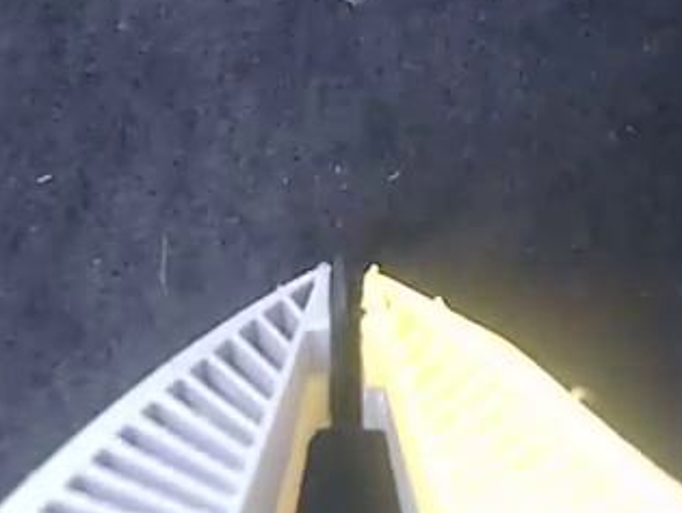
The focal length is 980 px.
### What's the distance to the surface at (566, 250) from the camera position? Use a full sentence.
The surface at (566, 250) appears at a camera distance of 13.5 cm.

### What's the distance to the surface at (440, 401) from the camera position? Use a full sentence.
The surface at (440, 401) appears at a camera distance of 10.3 cm.

### What's the distance to the surface at (22, 96) from the camera position? Use a full sentence.
The surface at (22, 96) appears at a camera distance of 13.4 cm.

### What's the distance to the surface at (412, 104) from the camera position? Use a full sentence.
The surface at (412, 104) appears at a camera distance of 13.5 cm.

### What's the distance to the surface at (535, 507) from the camera position? Use a full sentence.
The surface at (535, 507) appears at a camera distance of 8.7 cm.

### What's the distance to the surface at (286, 208) from the camera position? Use a full sentence.
The surface at (286, 208) appears at a camera distance of 13.5 cm.

